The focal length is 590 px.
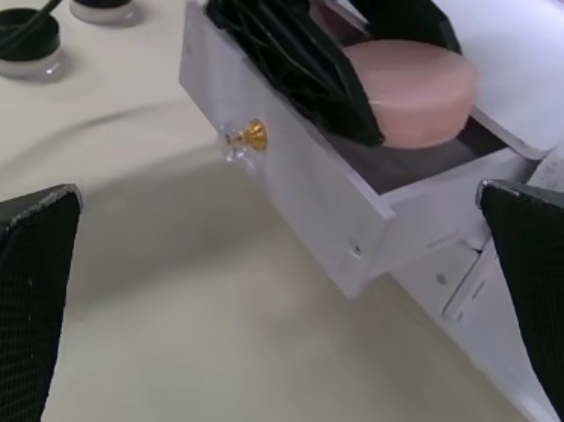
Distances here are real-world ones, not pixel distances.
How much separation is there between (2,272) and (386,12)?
8.69 inches

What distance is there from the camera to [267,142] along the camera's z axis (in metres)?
0.240

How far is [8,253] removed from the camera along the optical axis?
70mm

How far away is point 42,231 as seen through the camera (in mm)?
82

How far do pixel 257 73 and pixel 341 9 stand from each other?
0.068 meters

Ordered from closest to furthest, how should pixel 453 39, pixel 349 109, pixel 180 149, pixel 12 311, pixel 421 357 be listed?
pixel 12 311, pixel 349 109, pixel 453 39, pixel 421 357, pixel 180 149

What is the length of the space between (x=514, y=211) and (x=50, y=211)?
0.228 ft

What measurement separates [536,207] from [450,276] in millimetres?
209

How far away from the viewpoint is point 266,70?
0.224 metres

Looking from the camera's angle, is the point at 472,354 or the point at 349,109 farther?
the point at 472,354

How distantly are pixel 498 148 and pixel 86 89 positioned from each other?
266 millimetres

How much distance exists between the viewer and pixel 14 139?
34.3 centimetres

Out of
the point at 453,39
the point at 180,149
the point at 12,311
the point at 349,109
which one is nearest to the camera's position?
the point at 12,311

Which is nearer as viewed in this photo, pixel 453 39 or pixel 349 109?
pixel 349 109

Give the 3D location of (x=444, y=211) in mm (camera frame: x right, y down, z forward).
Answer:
(60, 0, 230)

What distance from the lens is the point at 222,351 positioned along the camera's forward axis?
282 millimetres

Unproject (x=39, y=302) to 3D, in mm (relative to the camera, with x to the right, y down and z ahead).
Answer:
(-33, 12, 80)

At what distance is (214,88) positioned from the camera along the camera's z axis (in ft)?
0.873

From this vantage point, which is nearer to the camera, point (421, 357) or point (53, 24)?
point (421, 357)

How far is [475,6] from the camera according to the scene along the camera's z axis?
1.006 ft

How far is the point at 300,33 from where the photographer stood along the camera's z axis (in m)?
0.204

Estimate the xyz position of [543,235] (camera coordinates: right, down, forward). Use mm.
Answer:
(36, 3, 86)
